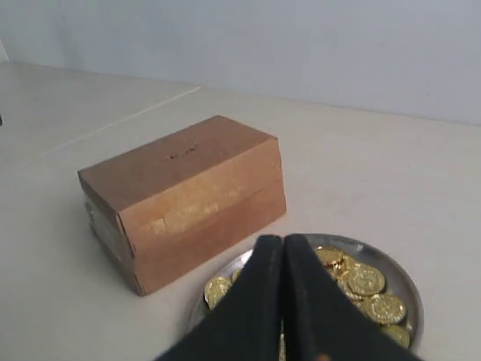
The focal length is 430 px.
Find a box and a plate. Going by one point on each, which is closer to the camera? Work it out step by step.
Box: at (178, 198), depth ≈ 43.7 cm
Plate: at (401, 286), depth ≈ 39.3 cm
Comparison: 39.3 < 43.7
Closer: plate
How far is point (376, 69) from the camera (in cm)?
75.0
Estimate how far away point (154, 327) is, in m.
0.41
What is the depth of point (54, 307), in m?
0.45
